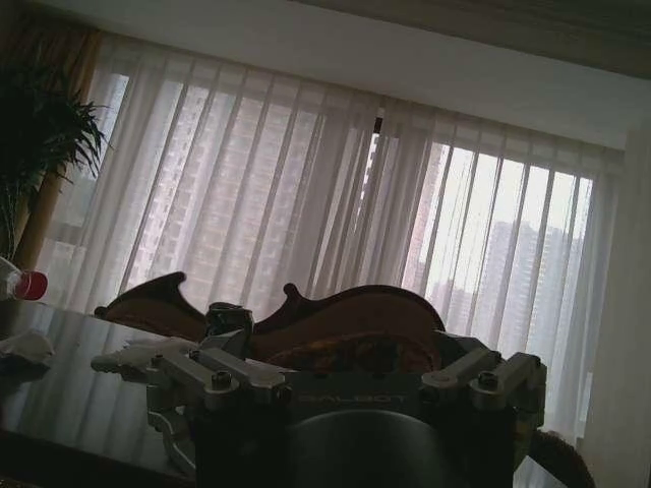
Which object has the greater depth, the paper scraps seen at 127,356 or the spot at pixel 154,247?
The spot at pixel 154,247.

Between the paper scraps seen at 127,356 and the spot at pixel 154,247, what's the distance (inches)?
Approximately 88.9 in.

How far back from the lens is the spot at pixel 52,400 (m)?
Approximately 0.332 m.

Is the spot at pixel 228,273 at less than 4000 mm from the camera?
Yep.

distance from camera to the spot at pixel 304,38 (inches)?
Approximately 82.8 in.

